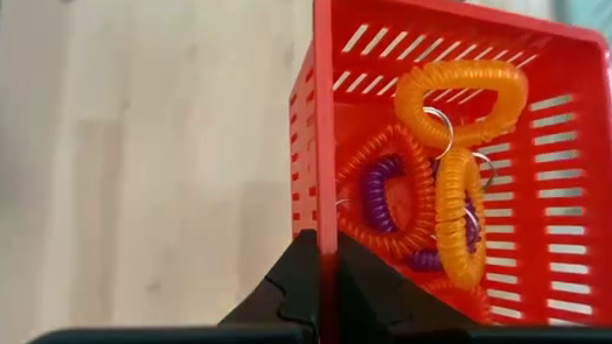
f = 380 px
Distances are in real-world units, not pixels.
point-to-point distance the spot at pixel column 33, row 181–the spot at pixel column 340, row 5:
25.4 centimeters
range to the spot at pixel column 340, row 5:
11.7 centimeters
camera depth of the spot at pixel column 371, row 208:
15.4 centimeters
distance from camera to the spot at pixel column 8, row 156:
25.6 centimeters
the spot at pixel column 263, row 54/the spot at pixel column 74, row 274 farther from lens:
the spot at pixel column 263, row 54
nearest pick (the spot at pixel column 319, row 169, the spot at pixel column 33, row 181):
the spot at pixel column 319, row 169
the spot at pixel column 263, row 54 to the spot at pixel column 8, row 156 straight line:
21.4 centimeters
